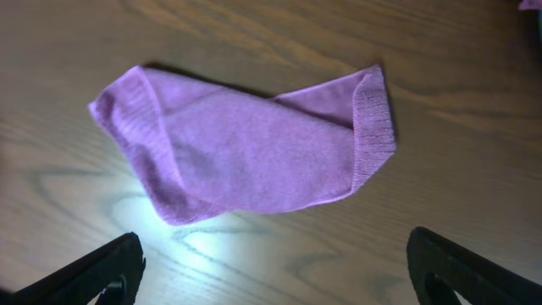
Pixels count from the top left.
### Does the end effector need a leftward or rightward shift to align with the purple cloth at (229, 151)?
Left

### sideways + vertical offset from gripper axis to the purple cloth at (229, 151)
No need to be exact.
2 in left and 2 in down

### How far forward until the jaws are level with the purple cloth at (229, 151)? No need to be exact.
8 in

